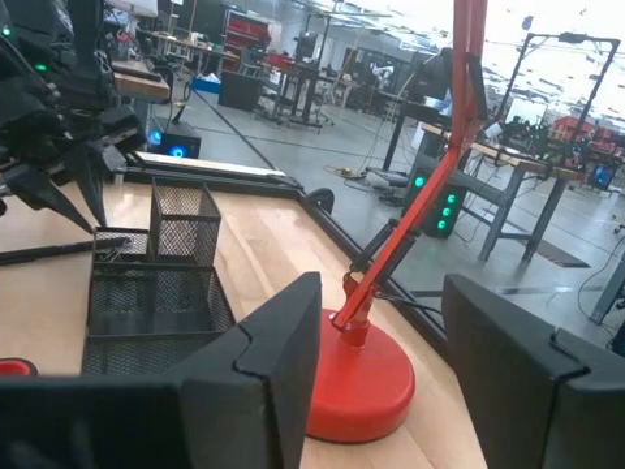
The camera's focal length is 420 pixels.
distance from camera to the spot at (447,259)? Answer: ~3052mm
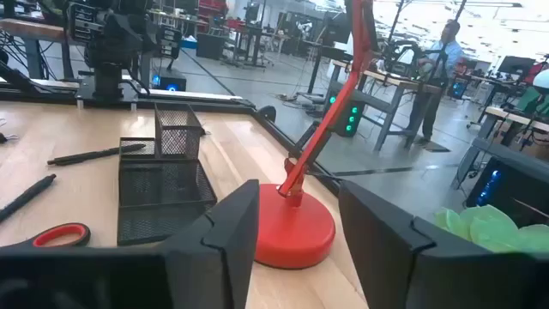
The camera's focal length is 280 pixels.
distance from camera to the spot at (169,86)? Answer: ~2712mm
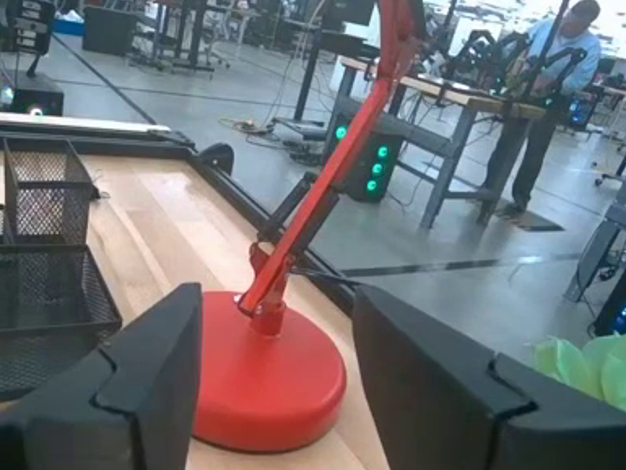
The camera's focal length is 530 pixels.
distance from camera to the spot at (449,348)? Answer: ~79mm
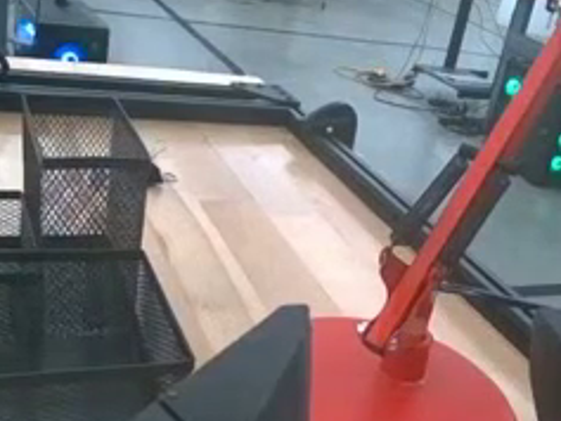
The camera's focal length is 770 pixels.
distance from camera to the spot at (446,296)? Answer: ~542mm
